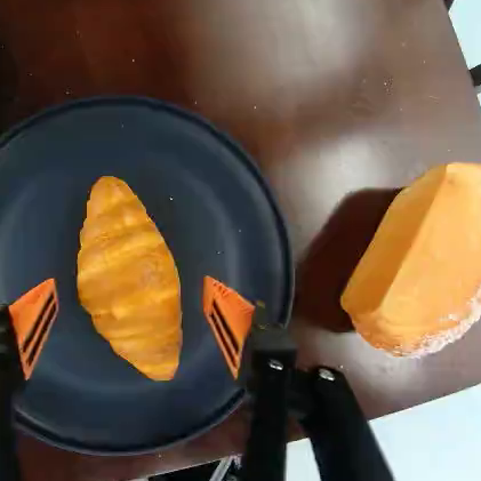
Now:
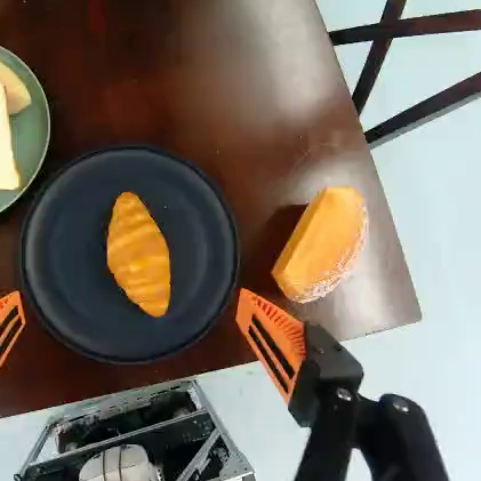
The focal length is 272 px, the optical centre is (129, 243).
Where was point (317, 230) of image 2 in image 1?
[435, 240]
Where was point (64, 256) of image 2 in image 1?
[12, 281]
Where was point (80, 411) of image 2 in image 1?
hidden
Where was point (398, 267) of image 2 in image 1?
out of view
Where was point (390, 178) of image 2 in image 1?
hidden
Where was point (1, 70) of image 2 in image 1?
out of view
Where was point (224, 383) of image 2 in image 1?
hidden
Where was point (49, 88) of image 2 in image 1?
out of view
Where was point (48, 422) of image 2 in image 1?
hidden
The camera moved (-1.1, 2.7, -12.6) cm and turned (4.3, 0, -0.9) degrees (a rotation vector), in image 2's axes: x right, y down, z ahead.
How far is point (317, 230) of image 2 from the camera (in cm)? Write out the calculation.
In image 1: (435, 240)
Lens distortion: too large to triangulate
Depth ~ 28.7 cm
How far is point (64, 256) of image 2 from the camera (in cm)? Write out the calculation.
In image 1: (12, 281)
Lens distortion: small
Corrected for the turn = (12, 281) rotated by (-4.3, 0, 0.9) degrees = (10, 300)
Parallax in x = 10 - 64 = -54 px
Pixels from centre = 10 - 129 = -119 px
Depth = (focal length * move right - pixels from centre * move ahead) / parallax = (272 * (-1.1) - (-119) * (-12.6)) / (-54) = (-299.2 - 1499.4) / (-54) = -1798.6 / (-54) = 33.3 cm
